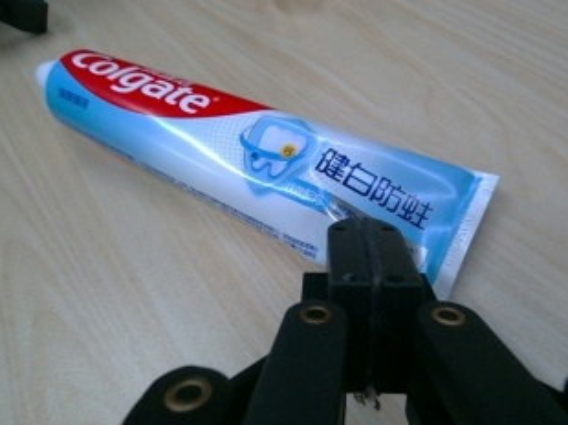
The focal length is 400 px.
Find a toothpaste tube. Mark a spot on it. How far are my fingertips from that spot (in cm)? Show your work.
Where the fingertips would meet: at (351, 242), depth ≈ 11.2 cm
Toothpaste tube: at (297, 176), depth ≈ 13.7 cm
Forward = object depth − fingertip depth = 13.7 − 11.2 = 2.5 cm
Right of the fingertips ≈ -1.6 cm
Down from the fingertips ≈ -2.1 cm
Total distance = √(forward² + right² + down²) = √(2.5² + (-1.6)² + (-2.1)²) = 3.6 cm
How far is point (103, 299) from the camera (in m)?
0.150
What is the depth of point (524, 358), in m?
0.119
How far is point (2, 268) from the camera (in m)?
0.165
